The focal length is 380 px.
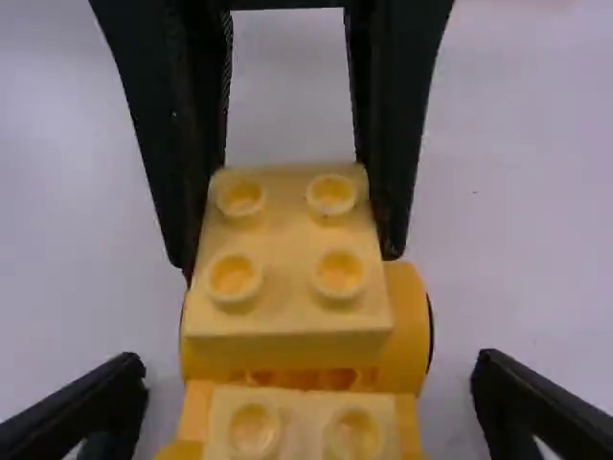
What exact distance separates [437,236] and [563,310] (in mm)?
47

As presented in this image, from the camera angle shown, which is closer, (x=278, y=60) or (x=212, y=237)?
(x=212, y=237)

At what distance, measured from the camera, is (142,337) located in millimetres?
110

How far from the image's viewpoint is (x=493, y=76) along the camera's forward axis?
22.1 centimetres

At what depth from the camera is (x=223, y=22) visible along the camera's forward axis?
9.2 centimetres

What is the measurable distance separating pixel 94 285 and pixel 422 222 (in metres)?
0.117

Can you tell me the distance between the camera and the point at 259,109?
7.35 inches

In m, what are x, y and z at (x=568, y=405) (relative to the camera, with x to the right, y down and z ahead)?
(0.044, 0.029, 0.063)

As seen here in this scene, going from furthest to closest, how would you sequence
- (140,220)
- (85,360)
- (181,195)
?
(140,220) → (85,360) → (181,195)

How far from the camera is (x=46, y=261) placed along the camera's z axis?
125mm

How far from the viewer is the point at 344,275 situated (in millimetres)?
61

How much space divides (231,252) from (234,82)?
0.548 feet

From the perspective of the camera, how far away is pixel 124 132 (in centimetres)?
17.1

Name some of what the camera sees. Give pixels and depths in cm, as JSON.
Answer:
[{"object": "held brick", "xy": [287, 297], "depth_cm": 5.9}]

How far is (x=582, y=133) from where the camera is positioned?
18.7 centimetres

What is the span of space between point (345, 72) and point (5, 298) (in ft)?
0.620

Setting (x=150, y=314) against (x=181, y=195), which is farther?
(x=150, y=314)

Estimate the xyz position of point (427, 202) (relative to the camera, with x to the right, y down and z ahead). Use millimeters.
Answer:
(48, -13, 151)
